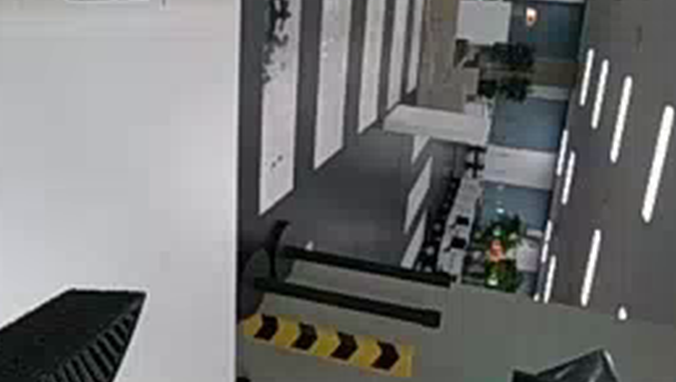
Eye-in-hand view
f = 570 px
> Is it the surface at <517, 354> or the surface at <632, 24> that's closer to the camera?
surface at <517, 354>
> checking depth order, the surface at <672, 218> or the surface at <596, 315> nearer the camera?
surface at <596, 315>
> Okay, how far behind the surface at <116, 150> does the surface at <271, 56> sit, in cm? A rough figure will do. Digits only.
204
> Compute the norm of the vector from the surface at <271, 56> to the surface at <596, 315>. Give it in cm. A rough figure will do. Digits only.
209
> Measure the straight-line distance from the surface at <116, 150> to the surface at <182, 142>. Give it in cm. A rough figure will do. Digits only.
10
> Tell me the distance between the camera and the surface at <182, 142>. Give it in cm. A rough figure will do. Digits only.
55
